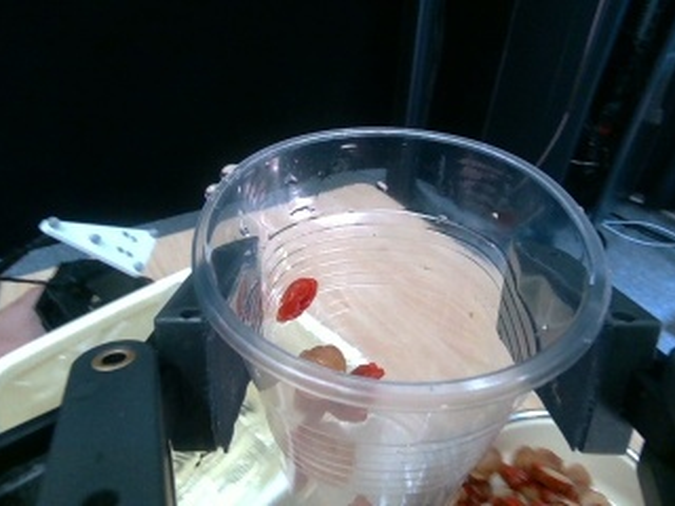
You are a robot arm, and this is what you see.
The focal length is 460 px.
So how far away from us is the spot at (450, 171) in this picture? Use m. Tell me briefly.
The depth of the spot at (450, 171) is 0.125 meters.
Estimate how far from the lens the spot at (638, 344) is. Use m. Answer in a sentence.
The distance between the lens and the spot at (638, 344) is 0.073 meters.
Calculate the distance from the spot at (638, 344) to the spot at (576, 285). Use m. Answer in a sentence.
Going straight from the spot at (638, 344) to the spot at (576, 285) covers 0.013 meters.
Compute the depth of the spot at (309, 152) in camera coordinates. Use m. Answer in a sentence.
In this image, the depth of the spot at (309, 152) is roughly 0.117 meters.
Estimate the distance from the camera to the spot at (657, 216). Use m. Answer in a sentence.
The distance from the camera to the spot at (657, 216) is 1.864 meters.
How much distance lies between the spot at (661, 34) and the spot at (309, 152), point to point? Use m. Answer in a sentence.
In the real scene, the spot at (661, 34) and the spot at (309, 152) are separated by 1.469 meters, point to point.
